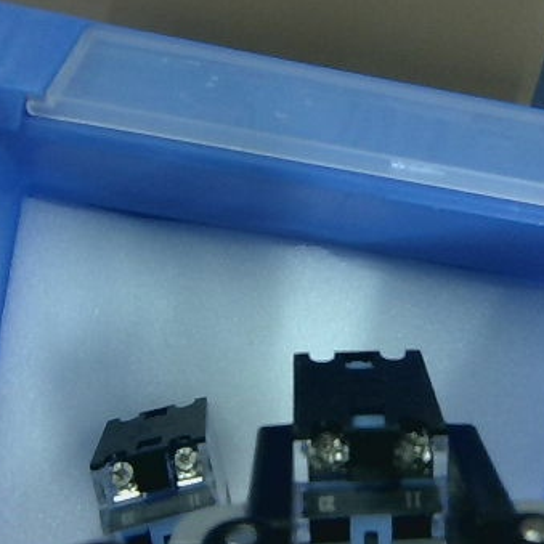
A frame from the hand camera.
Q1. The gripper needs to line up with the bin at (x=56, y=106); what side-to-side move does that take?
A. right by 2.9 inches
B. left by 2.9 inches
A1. B

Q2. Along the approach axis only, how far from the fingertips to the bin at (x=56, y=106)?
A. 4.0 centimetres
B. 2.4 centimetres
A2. B

